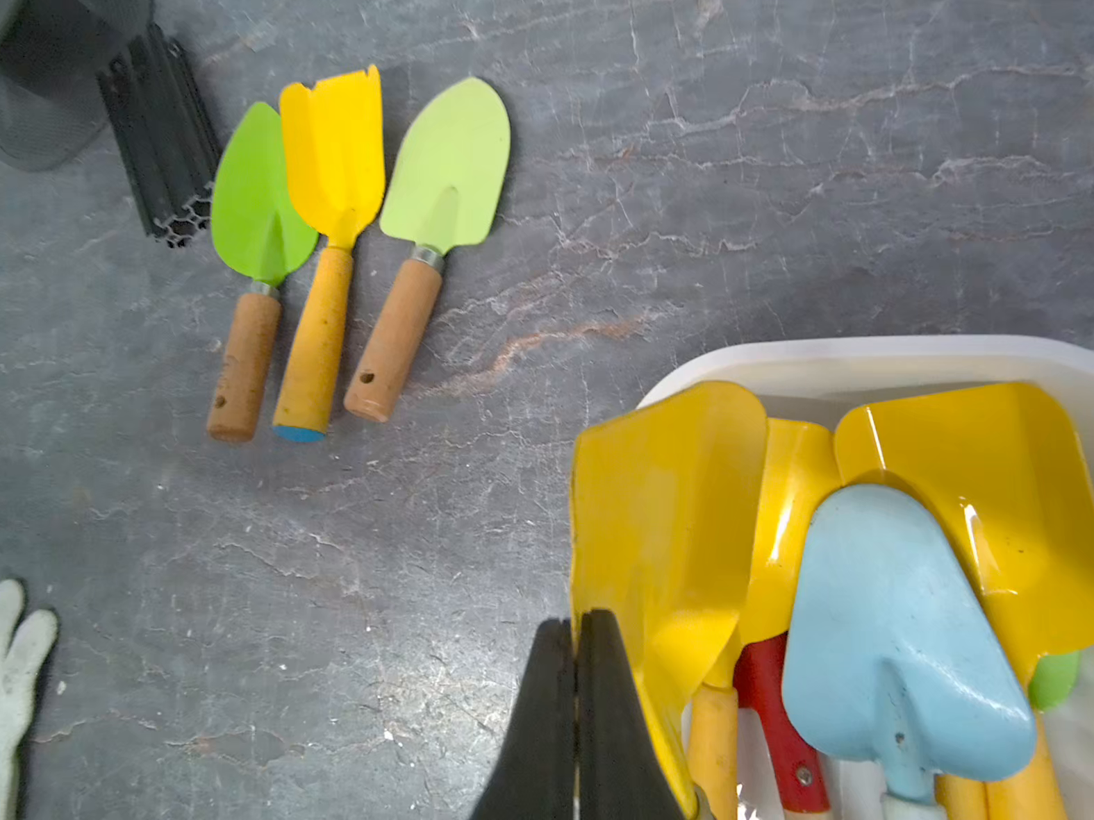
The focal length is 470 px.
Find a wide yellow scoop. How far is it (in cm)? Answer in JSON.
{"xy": [980, 450], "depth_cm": 15.7}
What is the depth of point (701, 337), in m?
0.224
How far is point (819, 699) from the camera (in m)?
0.174
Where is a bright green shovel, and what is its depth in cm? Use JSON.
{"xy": [262, 234], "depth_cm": 29.9}
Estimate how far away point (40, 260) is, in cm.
36.3
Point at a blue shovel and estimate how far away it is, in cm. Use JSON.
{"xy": [901, 688], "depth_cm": 16.6}
